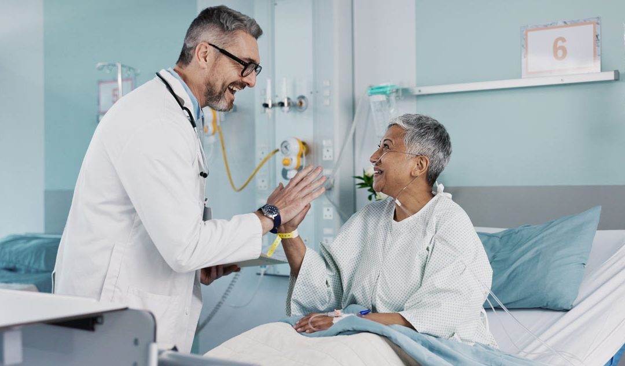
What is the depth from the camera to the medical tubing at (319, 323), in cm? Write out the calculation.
Edges: (305, 323), (329, 323)
Physical size across the line of sight ≈ 6.9 cm
Size in the image = 329 - 305 = 24 px
Focal length ≈ 590 px
Distance from the camera = focal length * physical size / size in the image = 590 * 6.9 / 24 = 169.6 cm
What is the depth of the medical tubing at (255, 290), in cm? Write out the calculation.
Edges: (266, 268), (233, 308)
Physical size across the line of sight ≈ 28.3 cm
Size in the image = sqrt((266 - 233)^2 + (308 - 268)^2) = 52 px
Distance from the camera = focal length * physical size / size in the image = 590 * 28.3 / 52 = 321.1 cm
